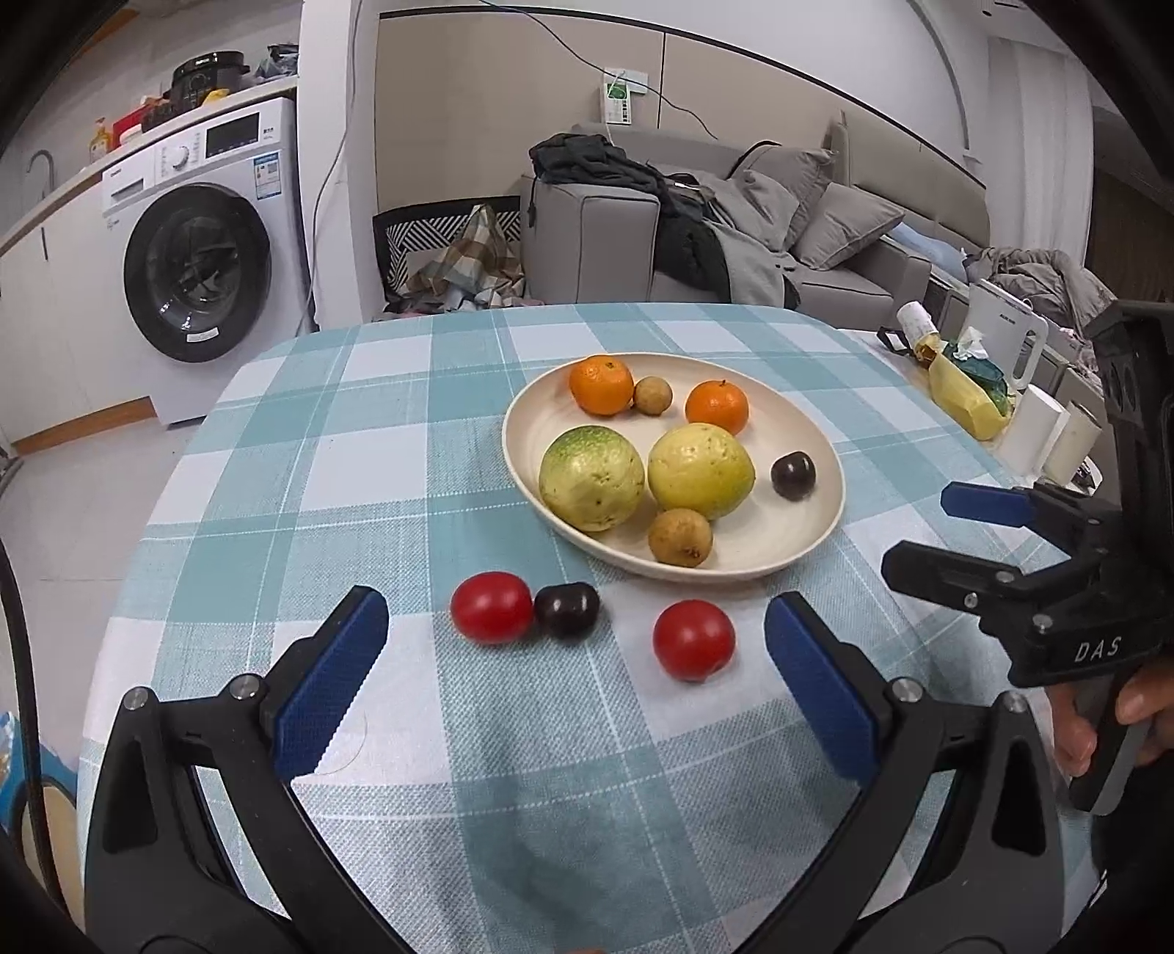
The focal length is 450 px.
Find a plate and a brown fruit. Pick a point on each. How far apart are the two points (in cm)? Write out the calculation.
Plate: at (768, 531), depth ≈ 22.1 cm
Brown fruit: at (679, 534), depth ≈ 18.5 cm
Offset in the image plane ≈ 5.9 cm
Depth offset = 22.1 - 18.5 = 3.6 cm
Straight-line distance = √(offset in the image plane² + depth offset²) = √(5.9² + 3.6²) = 6.9 cm
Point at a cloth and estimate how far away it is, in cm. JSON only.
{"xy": [544, 793], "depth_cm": 12.3}
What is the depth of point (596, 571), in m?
0.203
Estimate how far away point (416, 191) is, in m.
1.294
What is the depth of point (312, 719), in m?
0.065
